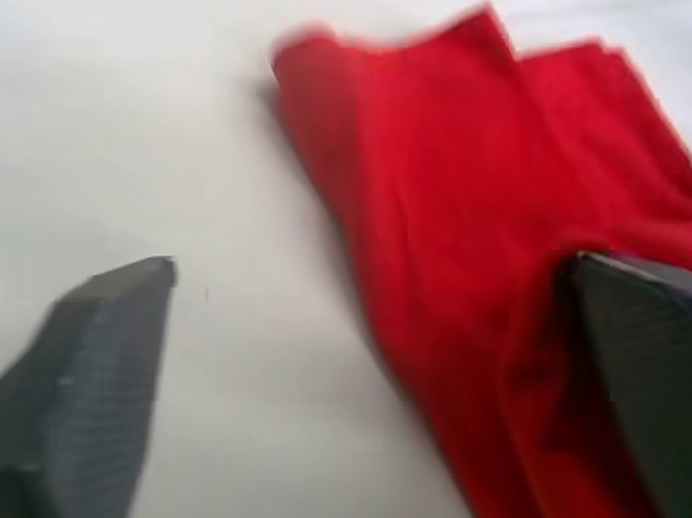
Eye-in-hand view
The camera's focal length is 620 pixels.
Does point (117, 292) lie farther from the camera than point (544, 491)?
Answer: Nope.
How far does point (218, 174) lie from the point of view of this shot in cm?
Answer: 13.9cm.
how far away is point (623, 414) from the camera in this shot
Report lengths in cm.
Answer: 8.6cm.
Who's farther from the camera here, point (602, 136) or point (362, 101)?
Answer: Point (602, 136).
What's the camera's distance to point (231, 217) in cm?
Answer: 13.3cm.
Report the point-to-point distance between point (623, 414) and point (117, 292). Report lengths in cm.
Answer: 6.8cm.
